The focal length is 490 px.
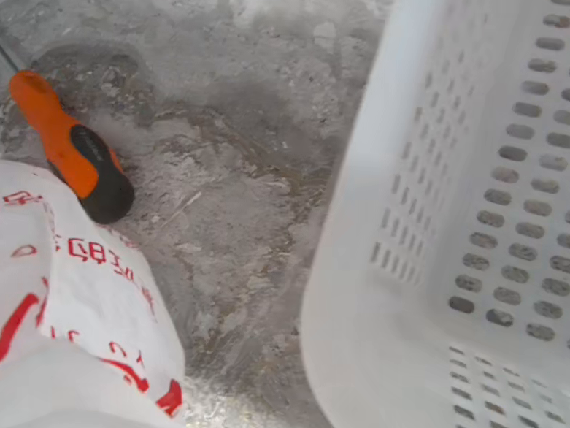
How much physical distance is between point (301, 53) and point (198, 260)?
0.381 feet

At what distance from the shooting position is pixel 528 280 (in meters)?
0.233

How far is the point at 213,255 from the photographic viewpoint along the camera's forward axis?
0.262 meters

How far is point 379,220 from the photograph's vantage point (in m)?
0.152

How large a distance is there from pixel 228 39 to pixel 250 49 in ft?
0.049

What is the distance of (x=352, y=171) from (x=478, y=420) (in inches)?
3.25

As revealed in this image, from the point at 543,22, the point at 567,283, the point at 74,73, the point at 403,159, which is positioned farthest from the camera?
the point at 74,73

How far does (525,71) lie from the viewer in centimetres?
24.7

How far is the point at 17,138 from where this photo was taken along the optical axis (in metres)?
0.299

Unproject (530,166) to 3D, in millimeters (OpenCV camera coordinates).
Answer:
(107, -18, 240)

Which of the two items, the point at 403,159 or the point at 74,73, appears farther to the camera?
the point at 74,73

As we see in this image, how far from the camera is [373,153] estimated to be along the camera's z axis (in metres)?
0.151

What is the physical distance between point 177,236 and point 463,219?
0.474 ft

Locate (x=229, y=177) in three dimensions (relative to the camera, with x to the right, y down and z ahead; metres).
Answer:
(-0.032, -0.018, 0.267)

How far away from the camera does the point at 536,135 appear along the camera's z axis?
0.242 metres

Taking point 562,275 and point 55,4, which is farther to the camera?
point 55,4

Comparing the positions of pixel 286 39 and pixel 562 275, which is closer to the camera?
pixel 562 275

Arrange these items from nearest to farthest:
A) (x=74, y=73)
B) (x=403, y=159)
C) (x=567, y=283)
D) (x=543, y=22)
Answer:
(x=403, y=159)
(x=567, y=283)
(x=543, y=22)
(x=74, y=73)

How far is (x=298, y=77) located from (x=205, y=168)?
0.066 meters

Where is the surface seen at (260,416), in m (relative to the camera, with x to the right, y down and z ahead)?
(-0.014, 0.097, 0.245)

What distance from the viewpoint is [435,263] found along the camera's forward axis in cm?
24.0

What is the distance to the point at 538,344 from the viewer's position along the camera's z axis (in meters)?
0.228

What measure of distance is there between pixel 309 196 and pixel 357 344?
120 mm
